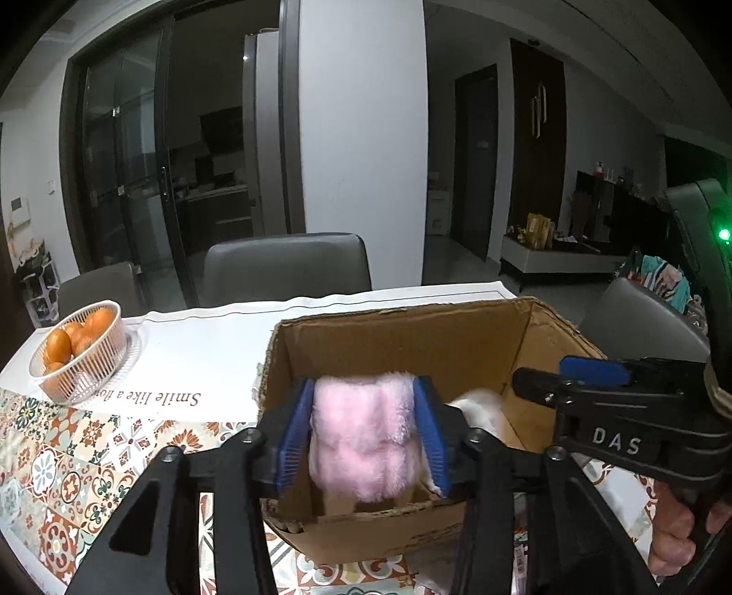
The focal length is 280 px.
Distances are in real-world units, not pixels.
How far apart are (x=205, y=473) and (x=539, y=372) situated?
0.164m

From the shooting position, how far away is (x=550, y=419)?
20.5 centimetres

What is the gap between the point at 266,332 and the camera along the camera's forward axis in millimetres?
452

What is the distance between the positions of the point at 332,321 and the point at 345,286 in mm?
368

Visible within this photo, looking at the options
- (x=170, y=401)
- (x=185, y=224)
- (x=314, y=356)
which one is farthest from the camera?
(x=185, y=224)

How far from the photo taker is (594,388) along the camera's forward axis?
89mm

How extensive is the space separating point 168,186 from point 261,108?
0.625 metres

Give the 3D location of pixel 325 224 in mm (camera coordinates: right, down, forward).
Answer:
(-173, -410, 1279)

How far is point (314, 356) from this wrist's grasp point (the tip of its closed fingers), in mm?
98

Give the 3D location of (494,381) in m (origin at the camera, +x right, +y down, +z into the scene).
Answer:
(0.144, 0.076, 0.276)

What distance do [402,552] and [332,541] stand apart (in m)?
0.095

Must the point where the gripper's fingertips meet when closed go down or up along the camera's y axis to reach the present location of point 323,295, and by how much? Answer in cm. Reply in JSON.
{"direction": "up", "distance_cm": 6.7}

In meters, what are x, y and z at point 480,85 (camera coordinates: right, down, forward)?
(1.214, -2.324, 2.004)

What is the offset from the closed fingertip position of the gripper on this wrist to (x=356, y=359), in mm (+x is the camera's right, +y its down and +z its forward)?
(-5, 4, 98)

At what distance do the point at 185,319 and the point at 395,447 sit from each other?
1.763ft

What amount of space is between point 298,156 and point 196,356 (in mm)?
1045

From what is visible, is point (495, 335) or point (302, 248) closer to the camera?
point (495, 335)

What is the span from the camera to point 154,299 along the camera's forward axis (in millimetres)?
1425

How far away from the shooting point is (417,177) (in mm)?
1218

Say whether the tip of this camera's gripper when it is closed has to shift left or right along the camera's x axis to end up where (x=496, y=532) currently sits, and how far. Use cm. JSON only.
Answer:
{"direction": "right", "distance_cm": 2.9}

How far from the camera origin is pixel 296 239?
56.9cm

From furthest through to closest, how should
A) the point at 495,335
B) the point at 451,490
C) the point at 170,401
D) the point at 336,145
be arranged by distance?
1. the point at 336,145
2. the point at 170,401
3. the point at 495,335
4. the point at 451,490

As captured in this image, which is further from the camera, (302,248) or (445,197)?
(445,197)

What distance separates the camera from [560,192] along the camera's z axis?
2.045 m

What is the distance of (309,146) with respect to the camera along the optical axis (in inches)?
42.42

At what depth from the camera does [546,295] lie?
200.1 centimetres

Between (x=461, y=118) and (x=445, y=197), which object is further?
(x=445, y=197)
